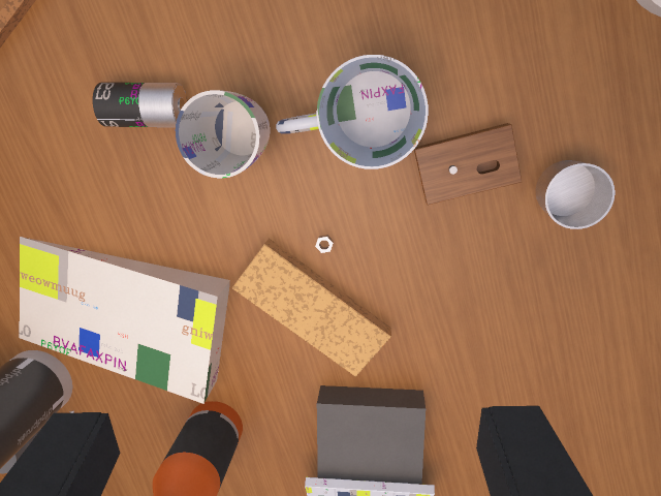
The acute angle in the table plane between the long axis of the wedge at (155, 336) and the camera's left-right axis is 10 degrees.
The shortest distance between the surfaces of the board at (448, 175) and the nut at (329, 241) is 0.08 m.
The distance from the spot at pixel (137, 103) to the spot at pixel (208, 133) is 0.05 m.
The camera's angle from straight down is 18 degrees.
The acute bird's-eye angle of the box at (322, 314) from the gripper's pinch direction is 38 degrees.
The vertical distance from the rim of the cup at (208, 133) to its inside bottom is 0.06 m.
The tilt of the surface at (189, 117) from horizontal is 88 degrees.
